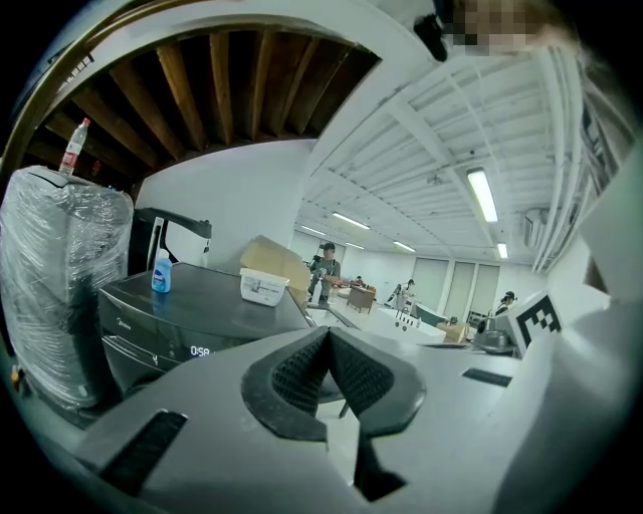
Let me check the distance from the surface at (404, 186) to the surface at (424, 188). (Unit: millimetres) 329 mm
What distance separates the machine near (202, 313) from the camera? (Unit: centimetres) 29.2 cm
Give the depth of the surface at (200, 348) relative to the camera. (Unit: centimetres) 23.0 cm
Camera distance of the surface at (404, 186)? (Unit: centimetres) 222.6 cm
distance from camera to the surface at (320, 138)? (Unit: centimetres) 144.6 cm
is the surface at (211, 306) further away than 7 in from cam yes
